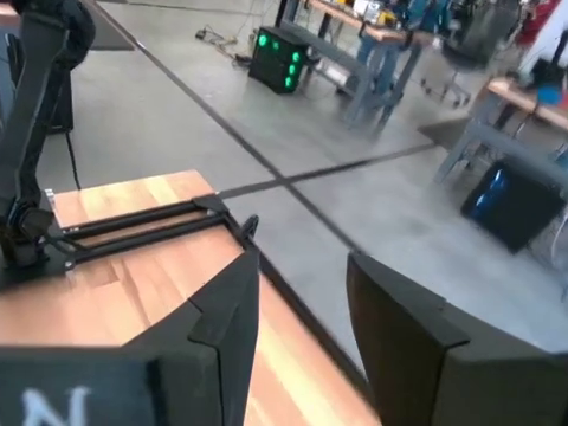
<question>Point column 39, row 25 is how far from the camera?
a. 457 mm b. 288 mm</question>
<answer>a. 457 mm</answer>
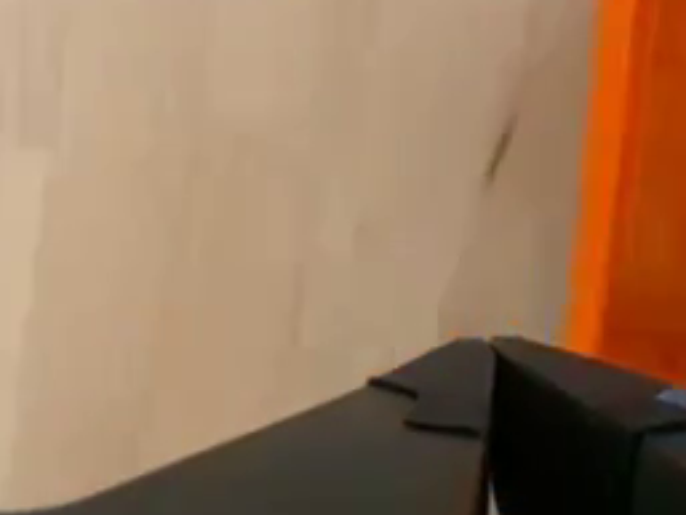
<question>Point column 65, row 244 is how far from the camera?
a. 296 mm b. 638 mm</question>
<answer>a. 296 mm</answer>
